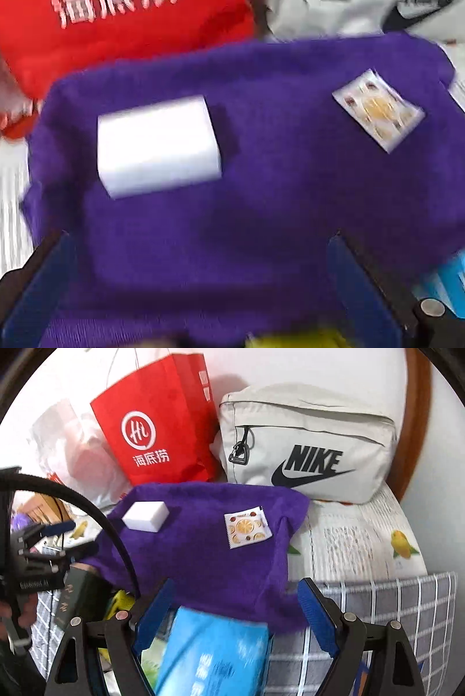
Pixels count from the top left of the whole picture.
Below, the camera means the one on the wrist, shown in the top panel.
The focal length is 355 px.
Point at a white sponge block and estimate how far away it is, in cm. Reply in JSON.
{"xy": [159, 145], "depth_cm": 23.2}
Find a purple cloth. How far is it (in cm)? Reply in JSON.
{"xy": [254, 177], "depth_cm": 25.1}
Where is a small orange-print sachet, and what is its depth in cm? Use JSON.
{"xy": [379, 110], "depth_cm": 27.9}
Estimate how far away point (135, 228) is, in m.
0.23
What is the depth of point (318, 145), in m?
0.26
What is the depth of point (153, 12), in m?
0.27
